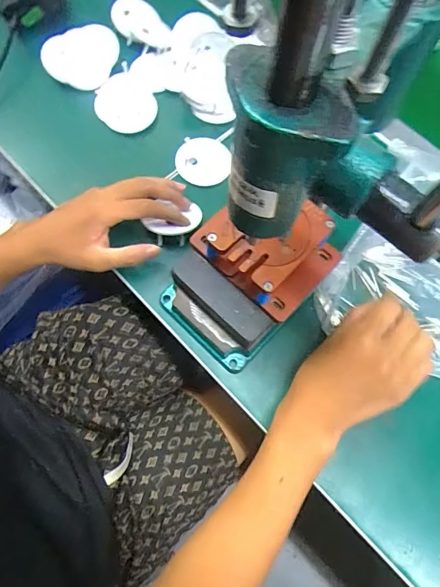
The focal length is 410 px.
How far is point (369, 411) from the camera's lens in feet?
1.077

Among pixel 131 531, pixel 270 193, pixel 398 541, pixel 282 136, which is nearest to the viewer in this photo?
pixel 282 136

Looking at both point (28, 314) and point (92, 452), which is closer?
point (92, 452)

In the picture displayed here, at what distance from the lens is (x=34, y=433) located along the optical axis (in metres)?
0.422

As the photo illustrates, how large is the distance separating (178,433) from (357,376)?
30.1 centimetres

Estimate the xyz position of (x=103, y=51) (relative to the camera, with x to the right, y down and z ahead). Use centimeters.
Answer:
(-14.4, -30.0, 50.4)

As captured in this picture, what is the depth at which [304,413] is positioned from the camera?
1.121 feet

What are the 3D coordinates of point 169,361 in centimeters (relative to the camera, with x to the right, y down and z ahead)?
(-6.9, 9.3, 55.1)

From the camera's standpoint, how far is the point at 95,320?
511mm

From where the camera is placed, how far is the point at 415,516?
0.366m

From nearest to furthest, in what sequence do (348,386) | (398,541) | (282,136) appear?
(282,136) → (348,386) → (398,541)

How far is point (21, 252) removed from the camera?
0.399 metres

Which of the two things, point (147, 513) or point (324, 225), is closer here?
point (324, 225)

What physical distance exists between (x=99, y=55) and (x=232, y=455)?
21.51 inches

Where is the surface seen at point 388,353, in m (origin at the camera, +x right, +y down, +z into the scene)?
(0.130, 0.047, 0.315)

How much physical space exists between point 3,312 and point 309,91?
0.661 metres

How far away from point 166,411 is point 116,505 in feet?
0.424

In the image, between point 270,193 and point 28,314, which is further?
point 28,314

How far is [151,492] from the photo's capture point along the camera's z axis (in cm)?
49.9

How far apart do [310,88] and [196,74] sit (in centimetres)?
37.3

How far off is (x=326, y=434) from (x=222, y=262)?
16.7 centimetres

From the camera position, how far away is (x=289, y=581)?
3.266ft

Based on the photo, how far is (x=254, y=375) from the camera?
1.315ft
